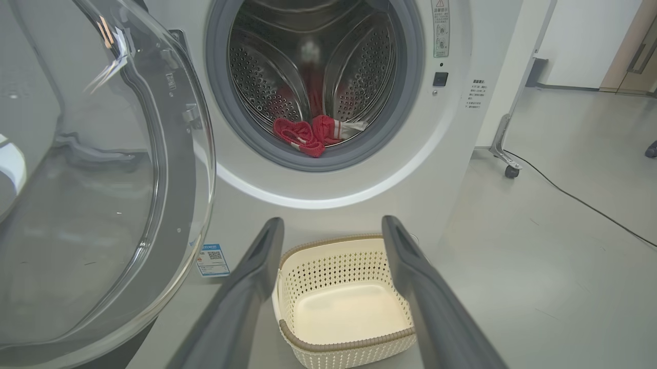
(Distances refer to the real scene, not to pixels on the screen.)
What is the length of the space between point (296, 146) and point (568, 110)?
2.404m

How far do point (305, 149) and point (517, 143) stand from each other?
4.383 feet

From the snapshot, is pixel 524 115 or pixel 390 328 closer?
pixel 390 328

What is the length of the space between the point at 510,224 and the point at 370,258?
0.528 meters

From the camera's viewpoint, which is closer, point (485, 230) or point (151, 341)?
point (151, 341)

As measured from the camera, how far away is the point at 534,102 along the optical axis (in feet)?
6.607

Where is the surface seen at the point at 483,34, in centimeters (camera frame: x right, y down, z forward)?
(21.3, -19.8, 33.4)

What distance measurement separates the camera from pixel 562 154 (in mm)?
1212

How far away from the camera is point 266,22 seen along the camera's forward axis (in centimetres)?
58.3

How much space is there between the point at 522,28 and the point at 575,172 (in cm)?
68.2

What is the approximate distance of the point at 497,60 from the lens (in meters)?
0.355

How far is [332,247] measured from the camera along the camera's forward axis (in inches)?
19.90

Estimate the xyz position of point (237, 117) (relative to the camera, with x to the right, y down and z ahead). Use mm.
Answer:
(-136, -95, 384)

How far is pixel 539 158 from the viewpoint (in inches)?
45.56

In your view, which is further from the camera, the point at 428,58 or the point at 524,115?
the point at 524,115

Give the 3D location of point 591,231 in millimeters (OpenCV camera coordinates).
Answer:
(824, 162, 748)

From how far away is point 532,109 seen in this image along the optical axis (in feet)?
6.096

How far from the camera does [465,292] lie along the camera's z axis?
0.559m

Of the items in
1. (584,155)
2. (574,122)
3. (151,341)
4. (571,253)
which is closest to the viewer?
(151,341)

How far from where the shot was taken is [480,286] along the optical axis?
57.4 centimetres

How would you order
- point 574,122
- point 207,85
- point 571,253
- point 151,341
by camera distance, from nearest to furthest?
point 207,85
point 151,341
point 571,253
point 574,122

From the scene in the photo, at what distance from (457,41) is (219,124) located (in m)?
0.366

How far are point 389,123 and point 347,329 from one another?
1.279 feet
